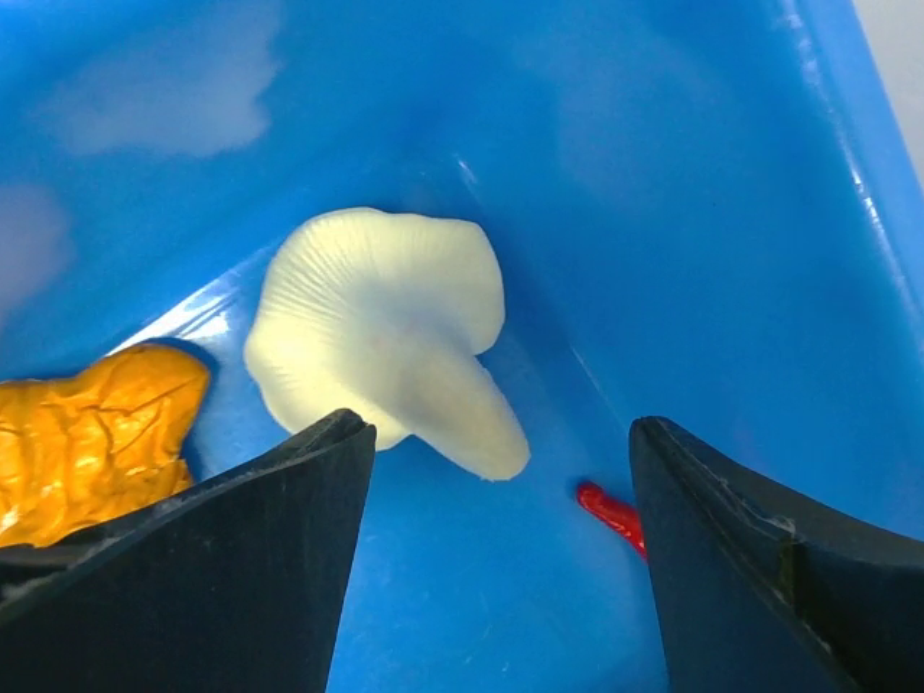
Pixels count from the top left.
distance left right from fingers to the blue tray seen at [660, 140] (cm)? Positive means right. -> 3.3
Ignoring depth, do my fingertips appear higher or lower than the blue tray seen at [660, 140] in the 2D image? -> lower
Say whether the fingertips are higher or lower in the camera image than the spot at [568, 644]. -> higher
